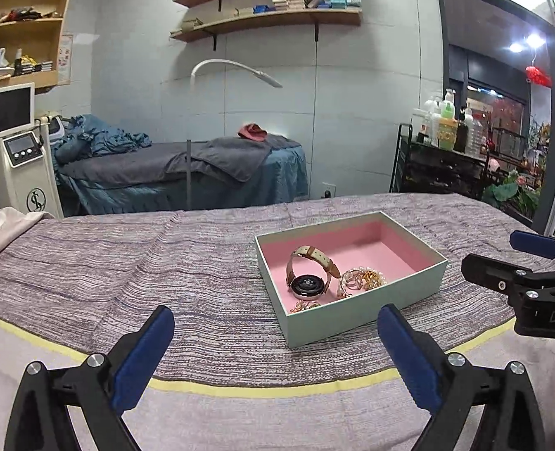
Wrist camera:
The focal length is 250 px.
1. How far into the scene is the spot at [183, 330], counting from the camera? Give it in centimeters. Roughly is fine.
Roughly 23 cm.
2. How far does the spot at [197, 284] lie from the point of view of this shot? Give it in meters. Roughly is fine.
0.30 m from the camera.
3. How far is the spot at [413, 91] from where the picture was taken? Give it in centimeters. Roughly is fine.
Depth: 110 cm.
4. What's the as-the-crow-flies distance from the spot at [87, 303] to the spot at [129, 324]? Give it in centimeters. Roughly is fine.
8 cm or so.
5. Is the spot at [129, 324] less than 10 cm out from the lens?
no
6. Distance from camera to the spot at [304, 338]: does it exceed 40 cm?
no
